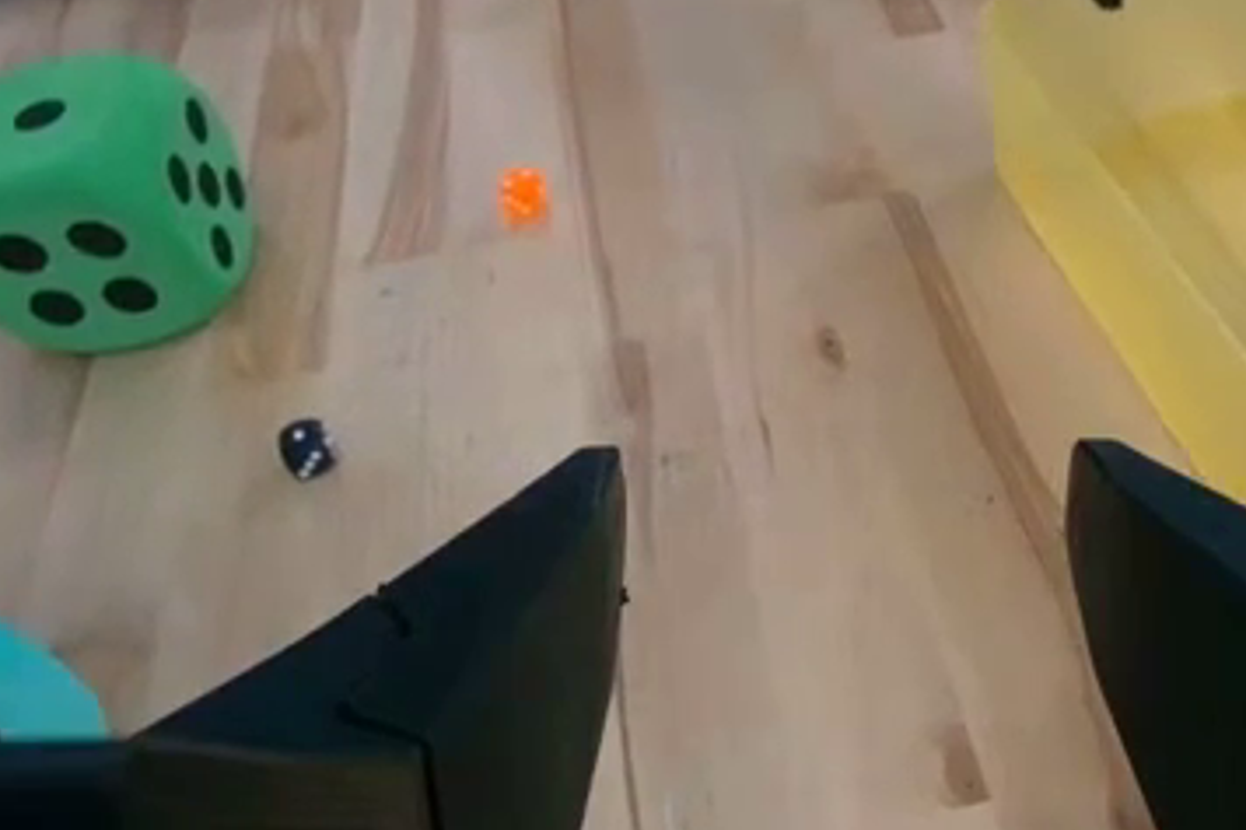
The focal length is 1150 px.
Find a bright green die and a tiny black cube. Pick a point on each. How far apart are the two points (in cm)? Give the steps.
Bright green die: at (89, 229), depth ≈ 36.9 cm
Tiny black cube: at (306, 446), depth ≈ 36.0 cm
Gap in the image plane ≈ 10.2 cm
Depth gap = 36.9 − 36.0 = 0.9 cm
Distance = √(gap in the image plane² + depth gap²) = √(10.2² + 0.9²) = 10.2 cm
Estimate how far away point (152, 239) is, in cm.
37.8
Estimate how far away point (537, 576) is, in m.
0.078
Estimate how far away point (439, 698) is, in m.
0.063
